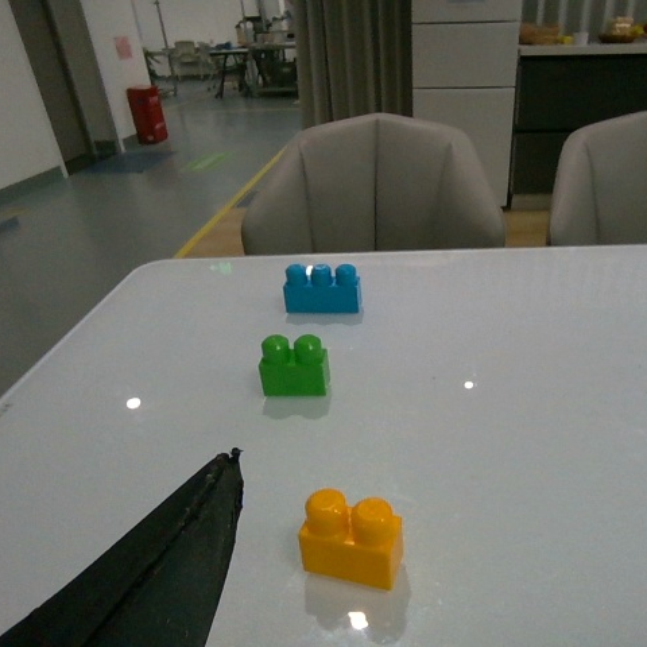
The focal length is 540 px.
What is the remaining forward travel for the fingers to reach the yellow block at (x=351, y=537) in inches?
6.3 inches
The yellow block at (x=351, y=537) sideways from the fingers: how far in inches?
left 1.5 inches
in gripper-cam coordinates, is the yellow block at (x=351, y=537) an up move or a down move?
down
